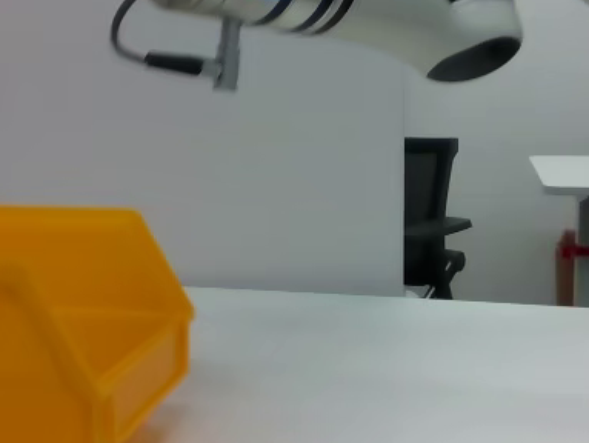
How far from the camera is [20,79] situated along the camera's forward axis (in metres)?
0.866

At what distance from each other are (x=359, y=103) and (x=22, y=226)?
36.5 centimetres

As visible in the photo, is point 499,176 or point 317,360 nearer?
point 317,360

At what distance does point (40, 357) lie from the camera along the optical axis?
43.0cm

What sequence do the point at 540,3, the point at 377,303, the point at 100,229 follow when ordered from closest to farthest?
the point at 100,229 < the point at 377,303 < the point at 540,3

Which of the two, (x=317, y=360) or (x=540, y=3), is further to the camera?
(x=540, y=3)

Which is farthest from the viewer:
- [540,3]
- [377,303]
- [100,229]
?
[540,3]

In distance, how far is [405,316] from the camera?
0.763 m

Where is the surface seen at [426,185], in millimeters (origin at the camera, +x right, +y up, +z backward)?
(251, 69, -1804)

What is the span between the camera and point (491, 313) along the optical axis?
30.27 inches

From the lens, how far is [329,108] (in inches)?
32.64

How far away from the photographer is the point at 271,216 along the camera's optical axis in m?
0.855

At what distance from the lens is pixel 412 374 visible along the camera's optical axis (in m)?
0.629

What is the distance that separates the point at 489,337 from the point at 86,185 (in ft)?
1.306

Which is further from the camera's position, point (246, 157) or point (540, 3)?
point (540, 3)

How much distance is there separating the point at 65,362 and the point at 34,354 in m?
0.016

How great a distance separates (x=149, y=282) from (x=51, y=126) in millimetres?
373

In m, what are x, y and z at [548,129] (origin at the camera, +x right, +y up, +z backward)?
(0.723, 0.264, -2.747)

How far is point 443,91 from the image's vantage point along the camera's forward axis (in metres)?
2.781

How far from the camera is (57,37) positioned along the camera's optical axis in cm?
85.3

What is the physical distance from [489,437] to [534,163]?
1995 mm

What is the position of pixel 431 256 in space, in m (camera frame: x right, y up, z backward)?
(0.247, -0.062, -1.727)

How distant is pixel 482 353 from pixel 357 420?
0.501ft
